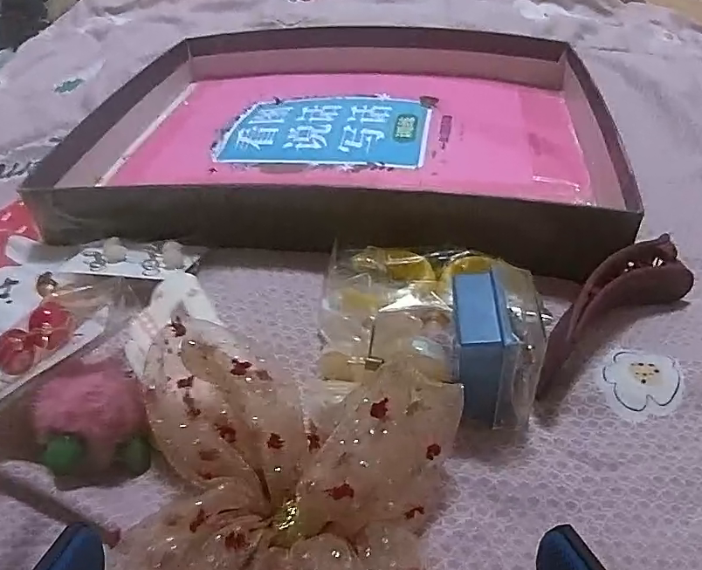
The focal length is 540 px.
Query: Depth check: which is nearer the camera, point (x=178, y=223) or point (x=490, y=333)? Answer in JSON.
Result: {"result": "point (x=490, y=333)"}
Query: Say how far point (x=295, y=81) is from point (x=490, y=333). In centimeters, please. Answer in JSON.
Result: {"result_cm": 31.0}
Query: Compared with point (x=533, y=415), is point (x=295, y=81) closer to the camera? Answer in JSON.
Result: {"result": false}
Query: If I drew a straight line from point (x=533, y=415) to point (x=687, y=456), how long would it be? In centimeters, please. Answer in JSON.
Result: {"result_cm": 5.7}
